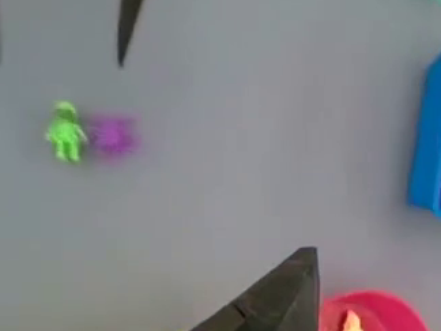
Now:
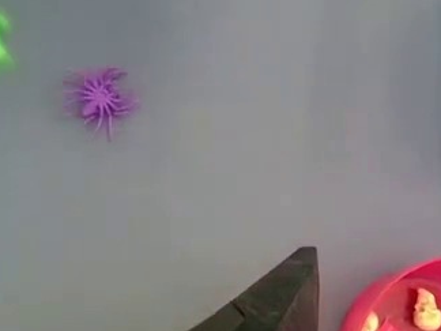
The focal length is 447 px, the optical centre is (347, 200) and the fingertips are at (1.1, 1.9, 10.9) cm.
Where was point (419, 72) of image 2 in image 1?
[374, 135]
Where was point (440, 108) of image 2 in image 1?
[388, 166]
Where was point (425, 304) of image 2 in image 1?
[351, 324]
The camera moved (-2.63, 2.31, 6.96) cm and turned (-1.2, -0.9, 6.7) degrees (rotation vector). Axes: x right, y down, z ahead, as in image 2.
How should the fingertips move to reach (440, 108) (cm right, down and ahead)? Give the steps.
Same point in image 1: (388, 166)
Lens distortion: small
Corrected for the turn = (388, 166) rotated by (1.2, 0.9, -6.7) degrees = (390, 152)
Parallax in x = 390 − 440 = -50 px
Pixels from centre = 390 − 347 = 43 px
Depth = (focal length × move right − pixels from centre × move ahead) ÷ parallax = (447 × (-2.63) − 43 × 6.96) ÷ (-50) = (-1175.61 − 299.28) ÷ (-50) = -1474.89 ÷ (-50) = 29.5 cm
Right of the camera = (x − centre x) × depth ÷ focal length = (440 − 347) × 29.5 ÷ 447 = 6.1 cm
Down from the camera = (y − centre y) × depth ÷ focal length = (108 − 200) × 29.5 ÷ 447 = -6.1 cm
From the fingertips = (right, down, depth) − fingertips = (6.1, -6.1, 29.5) − (1.1, 1.9, 10.9) = (5.0, -8.0, 18.6) cm
Would closing now pinch that exact spot? no
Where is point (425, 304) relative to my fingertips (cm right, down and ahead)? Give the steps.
Same point in image 1: (351, 324)
Lens distortion: small
Corrected for the turn = (351, 324) rotated by (1.2, 0.9, -6.7) degrees = (372, 312)
Parallax in x = 372 − 425 = -53 px
Pixels from centre = 372 − 347 = 25 px
Depth = (focal length × move right − pixels from centre × move ahead) ÷ parallax = (447 × (-2.63) − 25 × 6.96) ÷ (-53) = (-1175.61 − 174) ÷ (-53) = -1349.61 ÷ (-53) = 25.5 cm
Right of the camera = (x − centre x) × depth ÷ focal length = (425 − 347) × 25.5 ÷ 447 = 4.4 cm
Down from the camera = (y − centre y) × depth ÷ focal length = (304 − 200) × 25.5 ÷ 447 = 5.9 cm
From the fingertips = (right, down, depth) − fingertips = (4.4, 5.9, 25.5) − (1.1, 1.9, 10.9) = (3.3, 4.0, 14.6) cm
Would closing now pinch that exact spot? no
